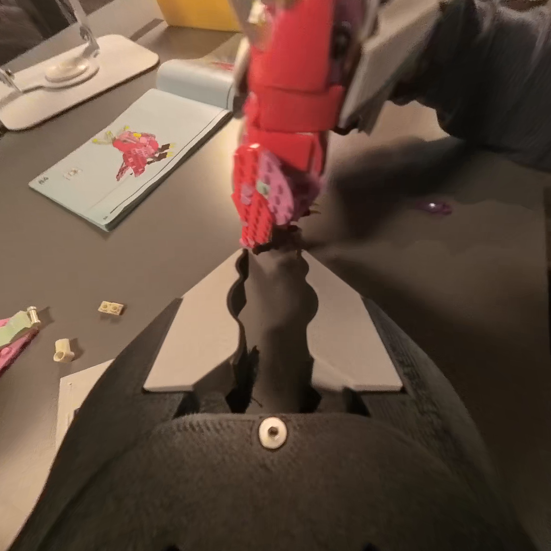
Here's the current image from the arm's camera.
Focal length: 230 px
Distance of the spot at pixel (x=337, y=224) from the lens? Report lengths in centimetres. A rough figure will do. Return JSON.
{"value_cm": 20}
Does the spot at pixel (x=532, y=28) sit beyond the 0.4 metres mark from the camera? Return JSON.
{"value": false}
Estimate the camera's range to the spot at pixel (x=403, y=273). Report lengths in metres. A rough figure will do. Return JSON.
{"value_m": 0.17}
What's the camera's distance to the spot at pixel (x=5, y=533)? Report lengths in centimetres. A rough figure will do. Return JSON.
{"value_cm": 12}
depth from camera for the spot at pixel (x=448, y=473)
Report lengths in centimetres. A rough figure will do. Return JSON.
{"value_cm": 4}
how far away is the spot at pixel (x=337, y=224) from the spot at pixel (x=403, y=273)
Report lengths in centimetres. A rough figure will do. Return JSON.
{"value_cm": 7}
